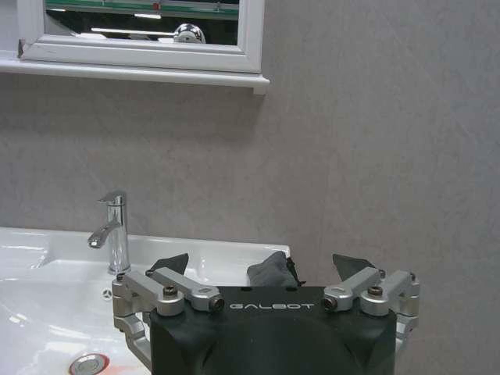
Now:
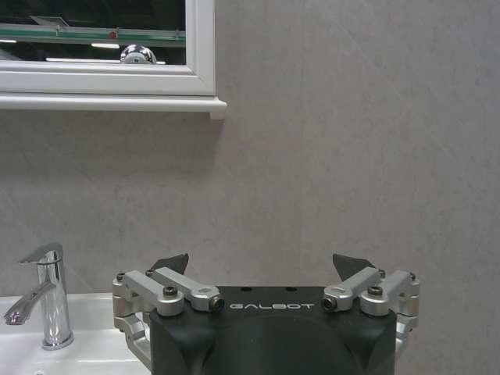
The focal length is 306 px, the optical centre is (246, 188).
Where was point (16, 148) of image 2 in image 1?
[91, 110]
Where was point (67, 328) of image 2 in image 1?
[127, 261]
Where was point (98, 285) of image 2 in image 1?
[151, 230]
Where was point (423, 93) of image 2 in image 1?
[454, 78]
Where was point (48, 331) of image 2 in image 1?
[113, 262]
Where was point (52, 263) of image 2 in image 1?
[119, 206]
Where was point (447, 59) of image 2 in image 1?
[483, 46]
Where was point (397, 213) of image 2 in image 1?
[416, 190]
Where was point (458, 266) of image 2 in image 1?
[469, 243]
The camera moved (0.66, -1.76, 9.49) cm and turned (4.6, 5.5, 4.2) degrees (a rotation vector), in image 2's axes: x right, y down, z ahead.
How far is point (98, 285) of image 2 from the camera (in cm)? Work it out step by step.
Same point in image 1: (151, 230)
Lens distortion: small
With the camera's turn undone = (151, 230) rotated by (-4.6, -5.5, -4.2) degrees = (120, 266)
Parallax in x = 120 − 98 = 22 px
Pixels from centre = 120 − 246 = -126 px
Depth = (focal length × move right − pixels from centre × move ahead) / parallax = (306 × 0.66 − (-126) × 9.49) / 22 = (201.96 − (-1195.74)) / 22 = 1397.7 / 22 = 63.5 cm
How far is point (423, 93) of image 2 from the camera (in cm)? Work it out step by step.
Same point in image 1: (454, 78)
Lens distortion: small
With the camera's turn undone = (454, 78) rotated by (-4.6, -5.5, -4.2) degrees = (402, 98)
Parallax in x = 402 − 423 = -21 px
Pixels from centre = 402 − 246 = 156 px
Depth = (focal length × move right − pixels from centre × move ahead) / parallax = (306 × 0.66 − 156 × 9.49) / (-21) = (201.96 − 1480.44) / (-21) = -1278.48 / (-21) = 60.9 cm
